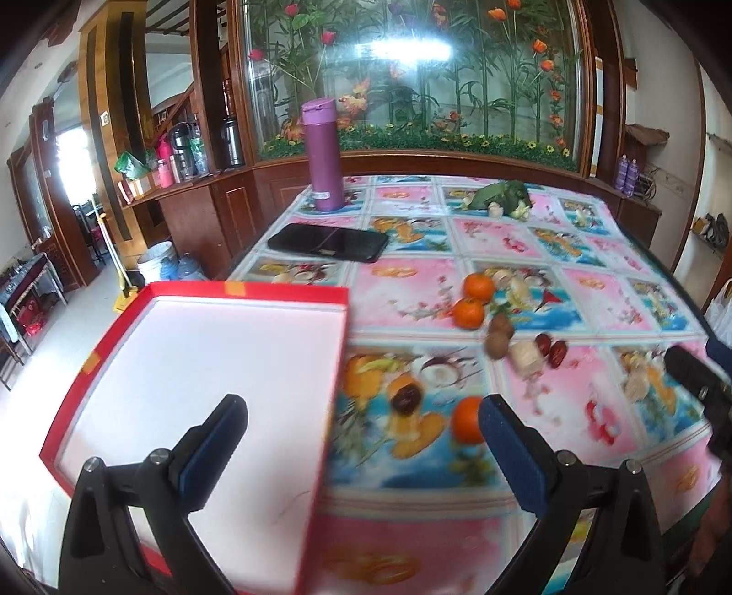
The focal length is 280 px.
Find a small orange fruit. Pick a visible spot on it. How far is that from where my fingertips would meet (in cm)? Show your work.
Where the fingertips would meet: at (361, 388), depth ≈ 13.1 cm
Small orange fruit: at (469, 312), depth ≈ 24.3 cm
Forward = object depth - fingertip depth = 24.3 - 13.1 = 11.2 cm
Right of the fingertips ≈ 9.8 cm
Down from the fingertips ≈ -3.7 cm
Distance = √(forward² + right² + down²) = √(11.2² + 9.8² + (-3.7)²) = 15.3 cm
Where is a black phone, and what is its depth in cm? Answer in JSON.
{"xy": [301, 238], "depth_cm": 39.1}
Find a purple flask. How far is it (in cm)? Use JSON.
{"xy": [319, 112], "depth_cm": 38.7}
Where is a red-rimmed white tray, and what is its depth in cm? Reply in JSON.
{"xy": [189, 343], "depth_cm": 24.1}
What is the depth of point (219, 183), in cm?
120.9
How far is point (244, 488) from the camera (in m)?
0.148
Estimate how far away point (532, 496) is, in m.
0.057
